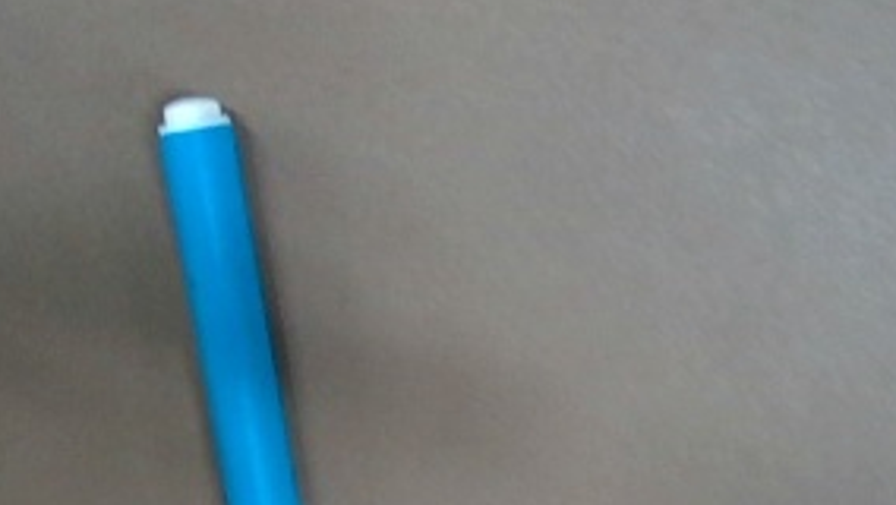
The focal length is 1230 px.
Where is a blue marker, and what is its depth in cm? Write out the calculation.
Position in the image: (238, 389)
Opposite edges: (209, 412), (283, 399)
Span in the image = √((283 - 209)² + (412 - 399)²) = 75 px
Real span ≈ 1.6 cm
Depth = focal length × real span / span in the image = 1230 × 1.6 / 75 = 26.2 cm
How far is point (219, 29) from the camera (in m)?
0.263
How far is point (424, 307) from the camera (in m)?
0.266
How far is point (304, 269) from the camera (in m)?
0.266
